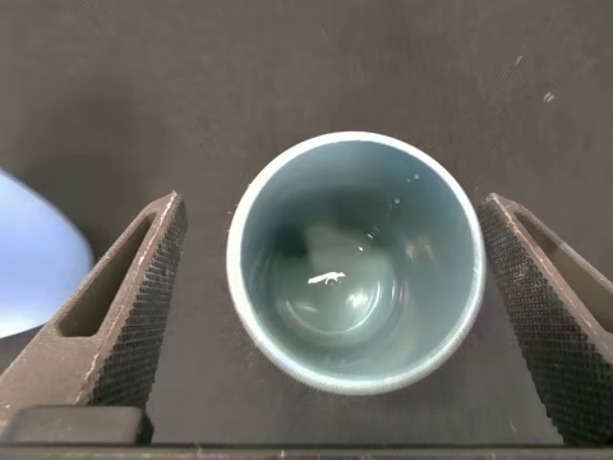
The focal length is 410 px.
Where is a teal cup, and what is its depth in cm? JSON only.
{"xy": [356, 260], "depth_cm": 19.0}
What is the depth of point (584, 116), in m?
0.219
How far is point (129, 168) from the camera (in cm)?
23.3
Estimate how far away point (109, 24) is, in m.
0.254
